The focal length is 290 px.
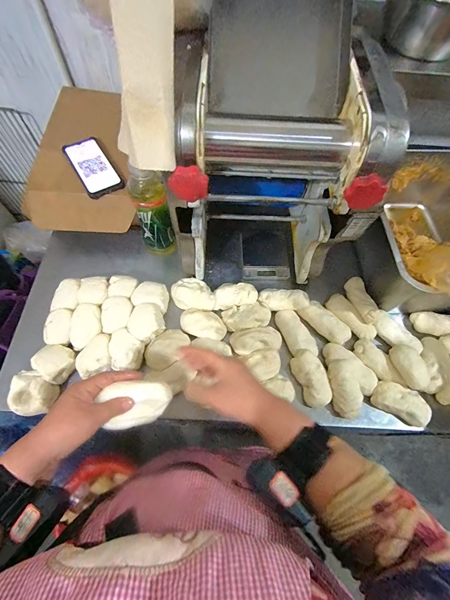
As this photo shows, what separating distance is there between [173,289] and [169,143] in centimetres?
32.5

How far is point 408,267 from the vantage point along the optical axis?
0.491 metres

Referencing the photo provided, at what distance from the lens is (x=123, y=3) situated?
255 mm

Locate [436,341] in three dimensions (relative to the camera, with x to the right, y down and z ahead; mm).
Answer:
(412, 81, 562)

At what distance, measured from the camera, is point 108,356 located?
0.509 m

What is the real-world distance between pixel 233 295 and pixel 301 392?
0.736 feet

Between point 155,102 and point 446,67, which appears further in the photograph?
point 446,67

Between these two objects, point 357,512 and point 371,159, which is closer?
point 357,512

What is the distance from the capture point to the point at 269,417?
12.77 inches

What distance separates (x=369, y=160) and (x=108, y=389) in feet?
1.409

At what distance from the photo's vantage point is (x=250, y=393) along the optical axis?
1.110 ft

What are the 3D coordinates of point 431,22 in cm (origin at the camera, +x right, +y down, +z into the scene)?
(33.6, -45.2, 46.8)

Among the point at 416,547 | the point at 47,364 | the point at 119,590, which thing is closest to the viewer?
the point at 119,590

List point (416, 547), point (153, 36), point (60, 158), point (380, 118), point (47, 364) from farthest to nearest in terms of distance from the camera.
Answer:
point (60, 158), point (47, 364), point (380, 118), point (153, 36), point (416, 547)

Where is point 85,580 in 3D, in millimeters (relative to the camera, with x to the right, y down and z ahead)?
(-95, 192, 197)

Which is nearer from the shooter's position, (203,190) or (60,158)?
(203,190)

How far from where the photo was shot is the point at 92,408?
0.358 m

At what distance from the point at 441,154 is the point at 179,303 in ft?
2.203

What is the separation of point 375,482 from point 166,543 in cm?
19.8

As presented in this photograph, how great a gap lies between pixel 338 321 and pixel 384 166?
305mm

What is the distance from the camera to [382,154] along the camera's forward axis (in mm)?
332

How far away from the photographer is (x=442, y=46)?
1.622 ft

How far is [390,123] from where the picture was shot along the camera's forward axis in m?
0.317
